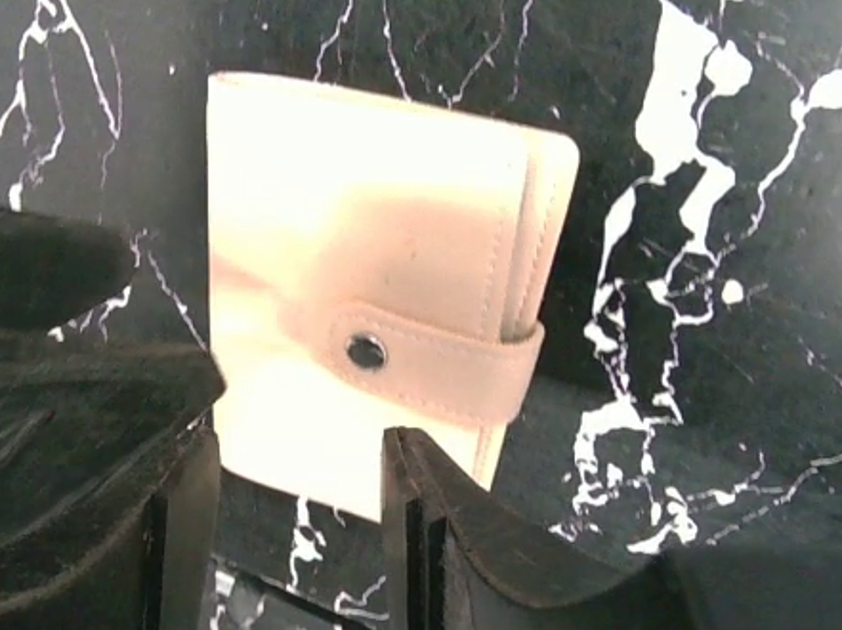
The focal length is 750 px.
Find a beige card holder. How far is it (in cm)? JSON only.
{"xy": [386, 226], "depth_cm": 15.4}
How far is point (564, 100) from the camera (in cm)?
14.7
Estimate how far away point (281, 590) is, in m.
0.263
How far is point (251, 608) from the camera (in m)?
0.275
